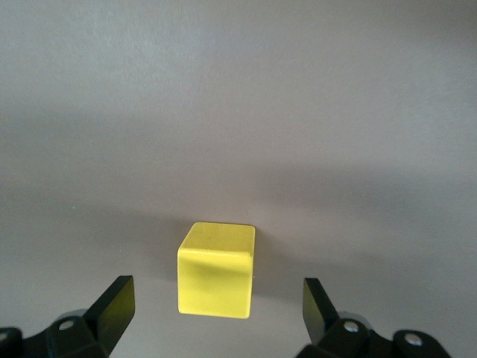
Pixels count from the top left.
What depth does the camera see the block located at 216,279 at? Use millimetres. Reply in plain English.
=> Roughly 189 mm from the viewpoint.
Measure the sideways offset of the block located at 216,279 from the jaws. Use millimetres. Reply in plain English.
=> About 5 mm to the left.
